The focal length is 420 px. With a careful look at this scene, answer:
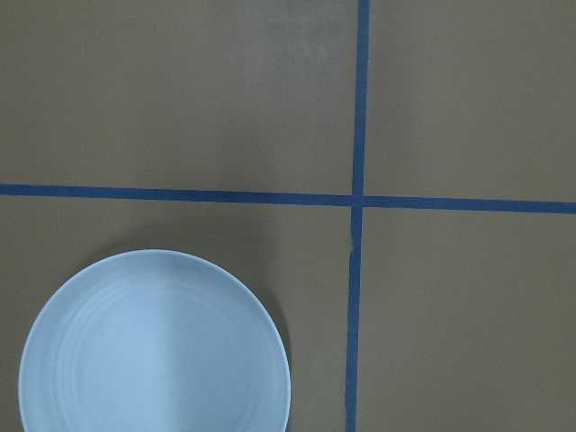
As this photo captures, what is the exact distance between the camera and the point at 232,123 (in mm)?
375

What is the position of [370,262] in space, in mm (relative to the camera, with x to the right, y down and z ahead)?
(72, 42, 368)

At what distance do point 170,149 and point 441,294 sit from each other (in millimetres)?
273

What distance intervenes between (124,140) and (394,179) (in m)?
0.246

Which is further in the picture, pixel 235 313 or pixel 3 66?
pixel 3 66

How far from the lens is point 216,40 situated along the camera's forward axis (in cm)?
37.8

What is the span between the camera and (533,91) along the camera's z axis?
367 mm

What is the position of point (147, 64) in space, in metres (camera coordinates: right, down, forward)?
(-0.130, -0.137, 0.380)

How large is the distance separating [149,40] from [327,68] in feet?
0.538

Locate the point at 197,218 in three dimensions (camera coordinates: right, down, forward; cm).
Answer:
(-8.3, 0.3, 37.5)

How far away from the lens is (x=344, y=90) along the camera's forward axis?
1.223ft

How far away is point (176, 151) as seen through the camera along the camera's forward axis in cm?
37.7

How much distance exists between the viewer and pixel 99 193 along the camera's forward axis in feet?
1.239

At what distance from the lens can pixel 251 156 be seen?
1.227ft

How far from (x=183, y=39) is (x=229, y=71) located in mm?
53

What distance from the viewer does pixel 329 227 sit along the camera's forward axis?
1.214 feet

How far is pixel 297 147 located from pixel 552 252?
241 millimetres

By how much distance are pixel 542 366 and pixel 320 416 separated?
197mm

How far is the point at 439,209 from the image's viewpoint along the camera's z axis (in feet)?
1.204
